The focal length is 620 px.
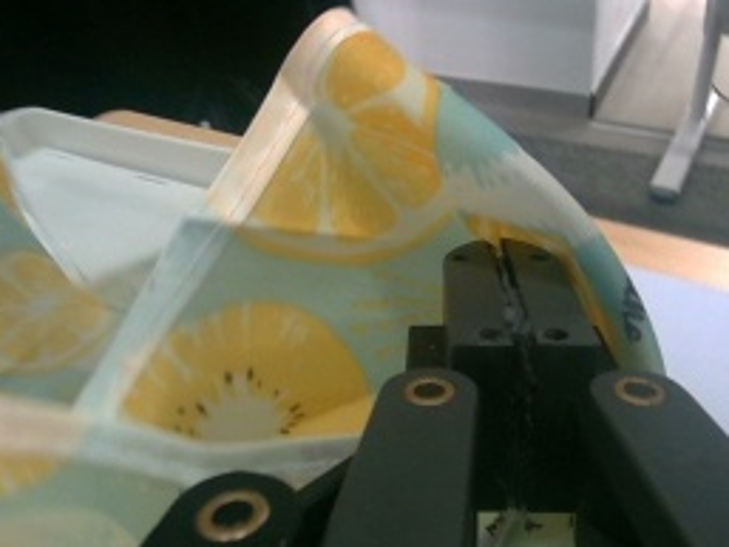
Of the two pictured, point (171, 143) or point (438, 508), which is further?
point (171, 143)

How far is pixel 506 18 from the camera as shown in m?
1.614

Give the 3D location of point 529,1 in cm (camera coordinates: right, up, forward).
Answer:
(43.2, 71.5, 155.3)

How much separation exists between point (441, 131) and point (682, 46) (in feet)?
7.090

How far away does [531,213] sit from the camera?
106 millimetres

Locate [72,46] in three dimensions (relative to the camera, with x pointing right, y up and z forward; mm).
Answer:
(-608, 479, 1366)

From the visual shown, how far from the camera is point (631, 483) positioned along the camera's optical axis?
0.058m

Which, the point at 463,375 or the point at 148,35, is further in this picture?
the point at 148,35

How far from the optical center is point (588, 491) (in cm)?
7.4

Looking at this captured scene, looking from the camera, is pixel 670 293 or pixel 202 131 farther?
pixel 202 131

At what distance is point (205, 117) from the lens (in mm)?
1653

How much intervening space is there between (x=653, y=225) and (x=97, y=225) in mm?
1168

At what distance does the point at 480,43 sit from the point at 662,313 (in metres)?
1.535

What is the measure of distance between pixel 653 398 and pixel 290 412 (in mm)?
89

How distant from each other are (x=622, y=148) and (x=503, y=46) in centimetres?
44.4

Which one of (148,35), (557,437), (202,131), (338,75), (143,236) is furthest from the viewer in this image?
(148,35)

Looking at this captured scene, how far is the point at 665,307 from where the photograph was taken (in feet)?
1.094

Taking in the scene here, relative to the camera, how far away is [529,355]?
0.080 metres

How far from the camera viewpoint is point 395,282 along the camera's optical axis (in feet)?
0.413

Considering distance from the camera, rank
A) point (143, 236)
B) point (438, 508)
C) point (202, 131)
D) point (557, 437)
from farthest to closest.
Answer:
point (202, 131) > point (143, 236) > point (557, 437) > point (438, 508)

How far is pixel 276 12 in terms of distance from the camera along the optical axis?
1.426 metres

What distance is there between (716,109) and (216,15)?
1.321 meters

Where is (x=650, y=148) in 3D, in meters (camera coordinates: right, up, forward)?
(0.744, 0.324, 1.509)
